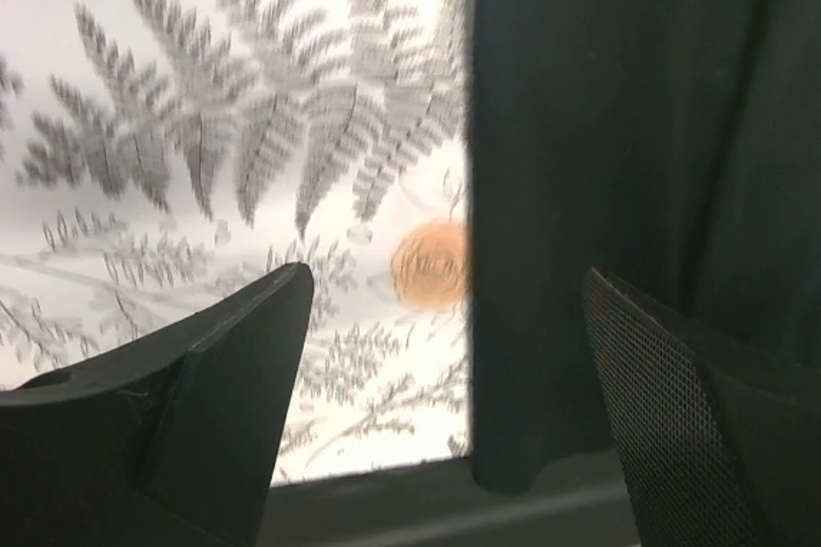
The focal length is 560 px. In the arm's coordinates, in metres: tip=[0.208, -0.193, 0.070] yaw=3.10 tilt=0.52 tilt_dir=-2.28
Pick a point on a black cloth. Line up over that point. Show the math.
Black cloth: at (695, 102)
Spot straight below the gripper: (390, 191)
Offset right in the picture ≈ 0.117 m
Offset up in the picture ≈ 0.024 m
Picture right, in the arm's axes = (cos(yaw), sin(yaw)) = (cos(3.10), sin(3.10)) = (-0.999, 0.042)
Picture up, in the arm's axes = (-sin(yaw), cos(yaw)) = (-0.042, -0.999)
Move = offset right × picture right + offset up × picture up = 0.117 × (-0.999, 0.042) + 0.024 × (-0.042, -0.999) = (-0.118, -0.019) m
New position = tip + move = (0.208, -0.193) + (-0.118, -0.019) = (0.090, -0.212) m
Distance to move = √((-0.118)² + (-0.019)²) = 0.120 m
Lined up to begin with (within 0.02 m)? 0.120 ≥ 0.02, so no
